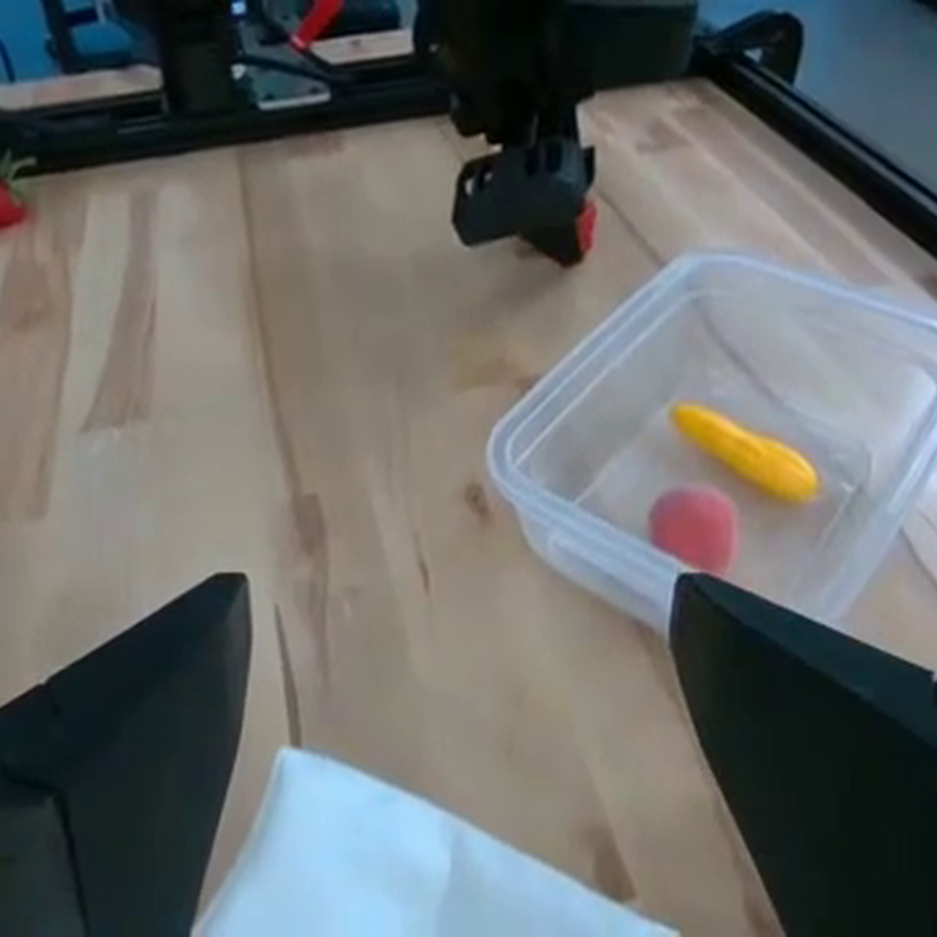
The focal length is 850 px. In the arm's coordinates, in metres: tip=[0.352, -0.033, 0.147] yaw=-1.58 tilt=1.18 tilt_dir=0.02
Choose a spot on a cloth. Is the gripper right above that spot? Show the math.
Cloth: pixel (373, 860)
Going straight down, the gripper lands: below the image
Offset right in the image ≈ -0.028 m
Offset up in the image ≈ 0.020 m
Image right, in the arm's axes = (cos(yaw), sin(yaw)) = (cos(-1.58), sin(-1.58)) = (-0.009, -1.000)
Image up, in the arm's axes = (-sin(yaw), cos(yaw)) = (1.000, -0.009)
Move = offset right · image right + offset up · image up = -0.028 · (-0.009, -1.000) + 0.020 · (1.000, -0.009) = (0.020, 0.028) m
Goal = tip + move = (0.352, -0.033) + (0.020, 0.028) = (0.372, -0.005) m
Length of the move = √(0.020² + 0.028²) = 0.034 m
Lined up (within 0.02 m)? 0.034 ≥ 0.02, so no
